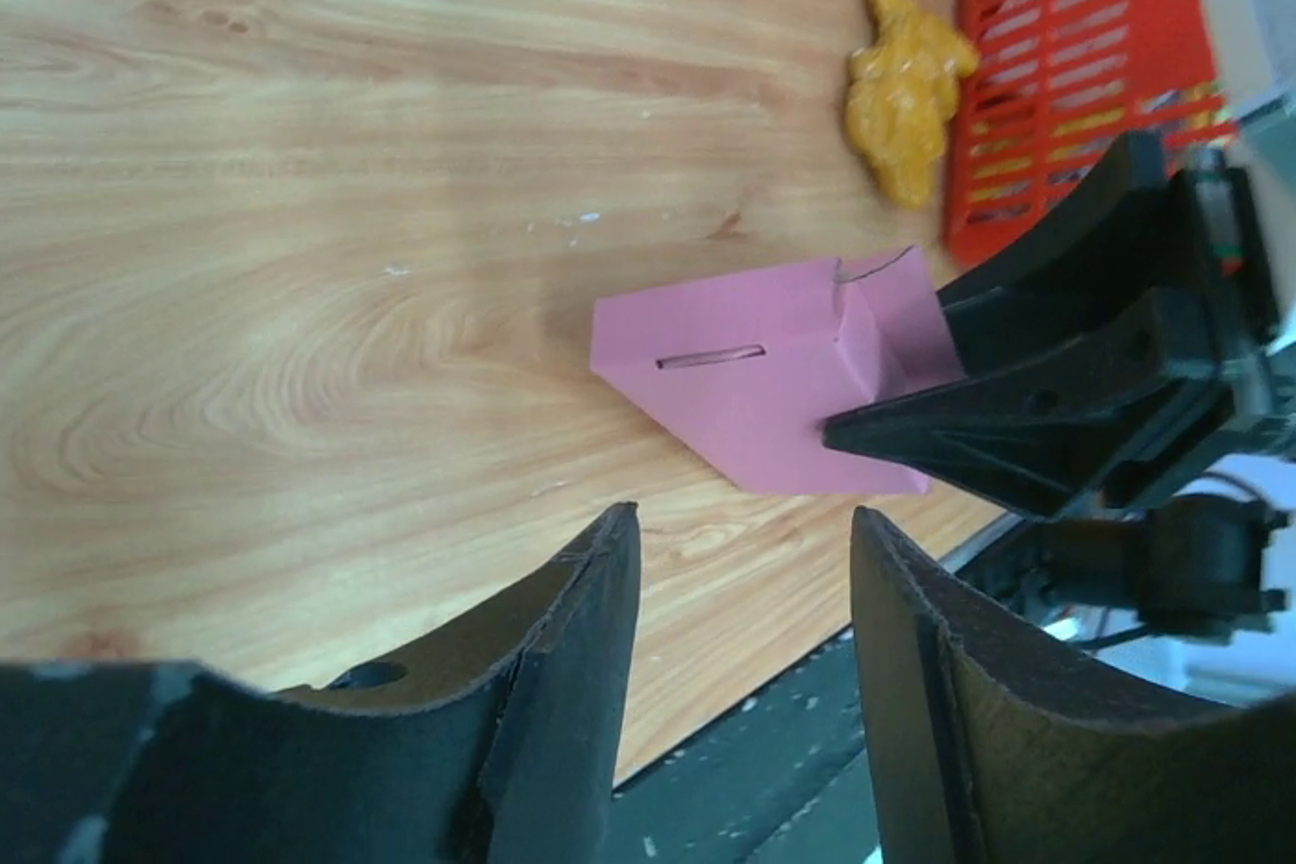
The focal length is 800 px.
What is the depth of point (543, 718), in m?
0.079
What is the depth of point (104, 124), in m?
0.194
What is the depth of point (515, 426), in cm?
27.5
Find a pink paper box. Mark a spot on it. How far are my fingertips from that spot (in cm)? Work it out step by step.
Where the fingertips would meet: pixel (743, 521), depth ≈ 14.9 cm
Pink paper box: pixel (745, 354), depth ≈ 23.7 cm
Ahead = object depth - fingertip depth = 23.7 - 14.9 = 8.8 cm
Right of the fingertips ≈ 0.0 cm
Down from the fingertips ≈ -3.9 cm
Total distance = sqrt(ahead^2 + right^2 + down^2) = sqrt(8.8^2 + 0.0^2 + (-3.9)^2) = 9.6 cm
